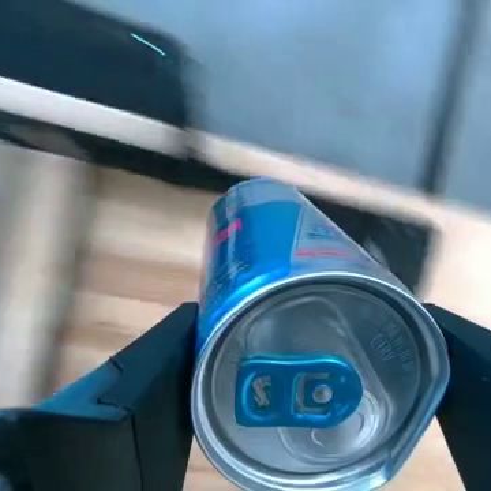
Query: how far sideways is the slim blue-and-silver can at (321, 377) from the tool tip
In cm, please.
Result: It's 0.3 centimetres left.
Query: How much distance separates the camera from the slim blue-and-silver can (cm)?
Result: Approximately 8.1 centimetres.
